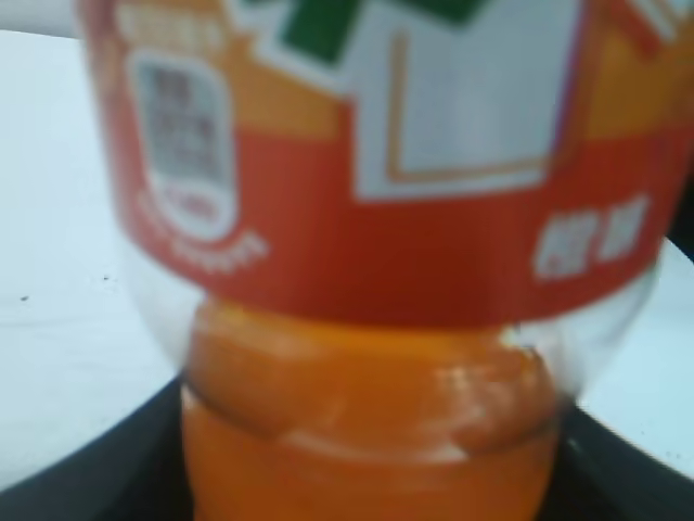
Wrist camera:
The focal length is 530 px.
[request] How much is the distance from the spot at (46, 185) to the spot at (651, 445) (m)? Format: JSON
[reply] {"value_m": 0.287}
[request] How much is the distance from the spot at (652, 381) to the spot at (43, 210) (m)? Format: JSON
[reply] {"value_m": 0.271}
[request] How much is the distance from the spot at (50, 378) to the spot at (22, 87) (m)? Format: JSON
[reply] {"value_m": 0.308}
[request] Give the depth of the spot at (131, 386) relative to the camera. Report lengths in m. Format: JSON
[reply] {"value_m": 0.169}
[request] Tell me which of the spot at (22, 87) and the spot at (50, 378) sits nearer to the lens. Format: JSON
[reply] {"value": "spot at (50, 378)"}
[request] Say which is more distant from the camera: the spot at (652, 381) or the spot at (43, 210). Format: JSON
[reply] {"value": "spot at (43, 210)"}
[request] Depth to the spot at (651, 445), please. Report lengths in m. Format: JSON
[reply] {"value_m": 0.176}
